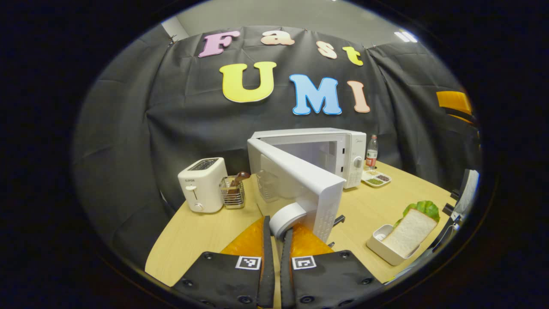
How far does the point at column 350, row 234 lie from the point of view of this shot (m)?
0.283 m
From where this photo was taken, how far away is the microwave door (m)? Write 'can't see it' for anything that's not in the picture.
0.122 m
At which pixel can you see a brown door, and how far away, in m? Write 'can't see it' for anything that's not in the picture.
can't see it
